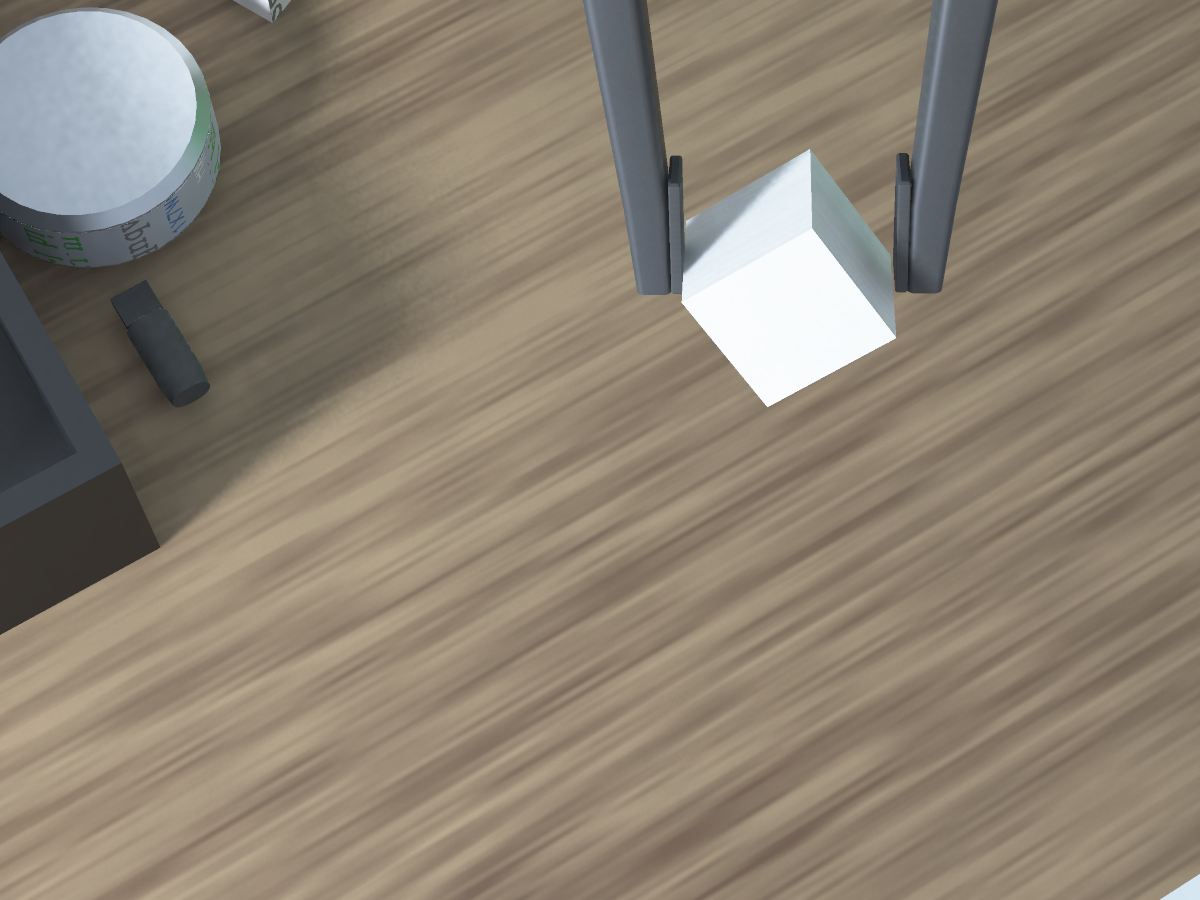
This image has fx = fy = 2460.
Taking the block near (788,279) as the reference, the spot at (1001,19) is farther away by 417 mm.
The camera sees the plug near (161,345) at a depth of 806 mm.
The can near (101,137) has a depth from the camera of 810 mm.
